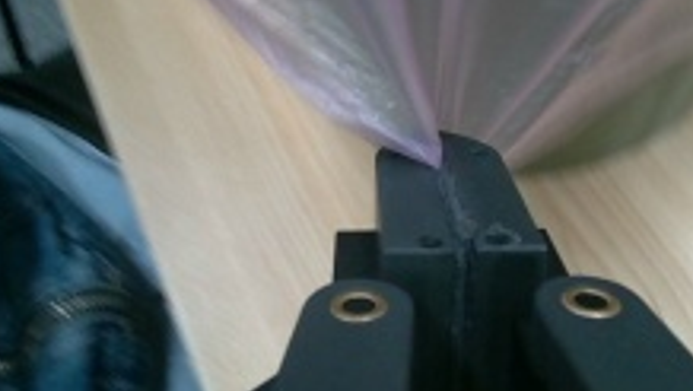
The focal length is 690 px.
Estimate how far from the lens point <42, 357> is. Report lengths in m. 0.248 m.
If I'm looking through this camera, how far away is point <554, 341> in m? 0.066 m.
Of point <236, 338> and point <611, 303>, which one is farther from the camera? Point <236, 338>.
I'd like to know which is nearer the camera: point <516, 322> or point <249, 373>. Point <516, 322>.
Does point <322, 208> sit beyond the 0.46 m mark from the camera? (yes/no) No.
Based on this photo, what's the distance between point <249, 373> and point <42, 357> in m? 0.086 m.
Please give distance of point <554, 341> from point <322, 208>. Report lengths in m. 0.169 m.
